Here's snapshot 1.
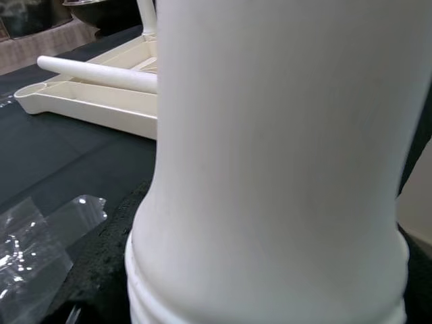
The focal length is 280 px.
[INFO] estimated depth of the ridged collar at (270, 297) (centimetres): 5.9
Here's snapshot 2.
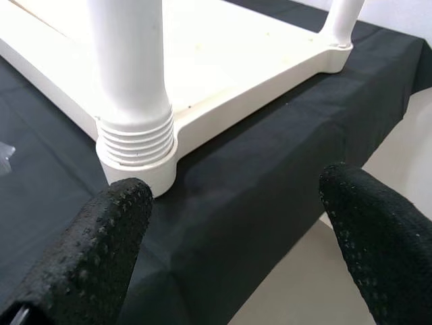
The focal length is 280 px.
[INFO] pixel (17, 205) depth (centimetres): 17.9
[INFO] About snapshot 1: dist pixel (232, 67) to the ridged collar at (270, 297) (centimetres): 5.4
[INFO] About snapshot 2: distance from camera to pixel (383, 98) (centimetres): 36.9
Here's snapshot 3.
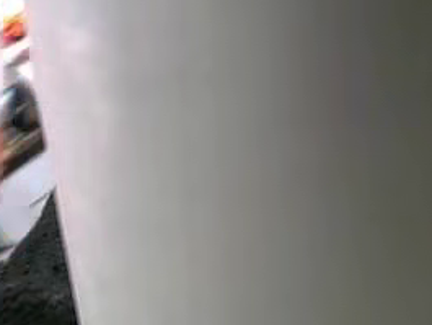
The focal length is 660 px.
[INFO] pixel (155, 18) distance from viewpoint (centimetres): 4.9
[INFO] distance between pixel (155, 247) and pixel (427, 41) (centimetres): 2.9
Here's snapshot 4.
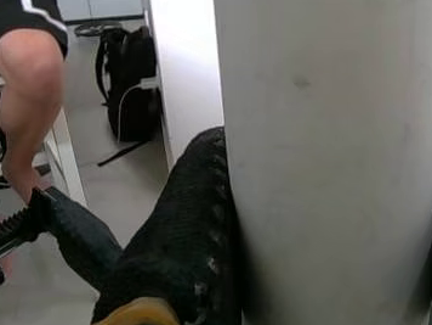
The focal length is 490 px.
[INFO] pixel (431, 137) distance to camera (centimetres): 6.0
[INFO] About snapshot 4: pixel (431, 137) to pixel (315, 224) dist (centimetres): 1.9
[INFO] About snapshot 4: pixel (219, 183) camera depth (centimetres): 7.4
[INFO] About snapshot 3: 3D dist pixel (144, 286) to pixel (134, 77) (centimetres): 2.1
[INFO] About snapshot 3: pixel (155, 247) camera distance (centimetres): 5.9
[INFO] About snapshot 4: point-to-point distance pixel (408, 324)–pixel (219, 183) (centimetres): 3.7
